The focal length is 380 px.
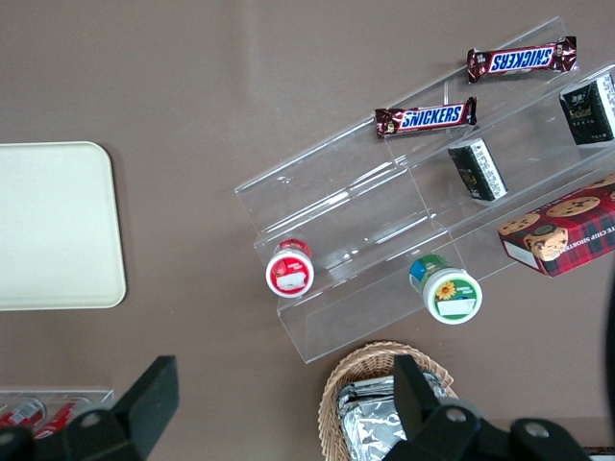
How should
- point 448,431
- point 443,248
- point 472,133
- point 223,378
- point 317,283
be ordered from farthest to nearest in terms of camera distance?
point 223,378
point 317,283
point 472,133
point 443,248
point 448,431

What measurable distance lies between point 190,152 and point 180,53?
135 mm

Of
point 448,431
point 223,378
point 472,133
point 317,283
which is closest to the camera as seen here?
point 448,431

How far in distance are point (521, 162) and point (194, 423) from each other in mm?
659

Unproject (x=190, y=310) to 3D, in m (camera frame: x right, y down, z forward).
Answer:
(-0.194, 0.131, 0.603)

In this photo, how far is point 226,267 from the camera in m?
0.589

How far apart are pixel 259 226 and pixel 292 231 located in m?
0.050

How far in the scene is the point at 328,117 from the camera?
0.547m

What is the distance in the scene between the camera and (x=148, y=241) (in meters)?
0.583

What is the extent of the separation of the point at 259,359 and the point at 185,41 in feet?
1.601

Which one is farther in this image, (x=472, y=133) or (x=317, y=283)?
(x=317, y=283)

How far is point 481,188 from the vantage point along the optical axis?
0.456 m

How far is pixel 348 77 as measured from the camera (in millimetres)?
539

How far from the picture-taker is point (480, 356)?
616mm

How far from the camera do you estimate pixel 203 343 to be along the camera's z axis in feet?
2.010

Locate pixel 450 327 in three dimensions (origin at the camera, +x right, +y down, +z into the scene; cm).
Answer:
(21.6, 15.9, 60.5)

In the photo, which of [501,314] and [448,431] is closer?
[448,431]

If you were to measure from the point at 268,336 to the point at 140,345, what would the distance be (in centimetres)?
20.7

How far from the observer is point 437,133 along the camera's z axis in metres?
0.540

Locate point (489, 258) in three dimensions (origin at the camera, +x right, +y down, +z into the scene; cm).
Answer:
(23.2, 4.1, 50.5)

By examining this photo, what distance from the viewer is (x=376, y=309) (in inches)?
20.65

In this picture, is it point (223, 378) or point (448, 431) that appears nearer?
point (448, 431)

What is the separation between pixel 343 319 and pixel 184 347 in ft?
0.886
